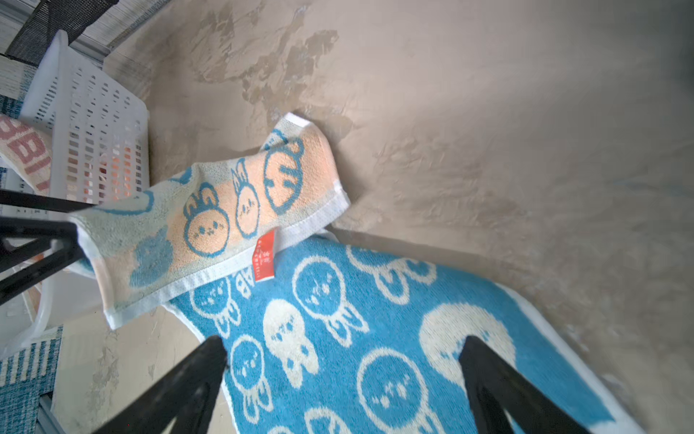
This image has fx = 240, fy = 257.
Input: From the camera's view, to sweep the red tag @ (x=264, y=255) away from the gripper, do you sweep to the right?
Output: no
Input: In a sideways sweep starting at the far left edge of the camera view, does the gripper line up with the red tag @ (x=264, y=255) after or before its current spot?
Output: before
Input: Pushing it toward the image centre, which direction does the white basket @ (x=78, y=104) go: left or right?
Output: right
